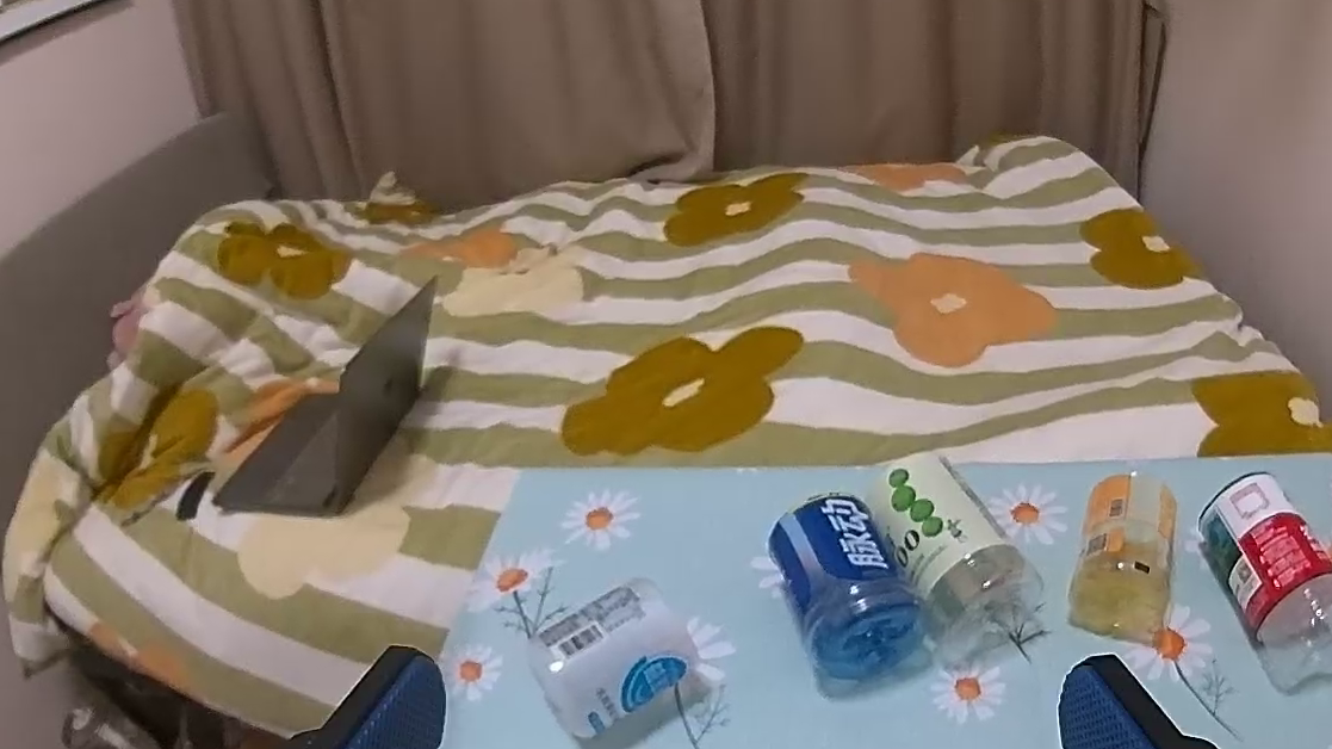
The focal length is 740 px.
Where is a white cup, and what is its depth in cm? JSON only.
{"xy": [615, 660], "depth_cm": 34.3}
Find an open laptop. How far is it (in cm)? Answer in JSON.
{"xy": [345, 432], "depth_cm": 74.1}
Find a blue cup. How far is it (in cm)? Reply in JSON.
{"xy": [848, 593], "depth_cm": 35.6}
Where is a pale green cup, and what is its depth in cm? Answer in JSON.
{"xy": [959, 557], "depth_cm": 36.7}
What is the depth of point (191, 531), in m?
0.769
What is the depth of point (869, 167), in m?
1.436
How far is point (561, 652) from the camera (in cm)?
34.1
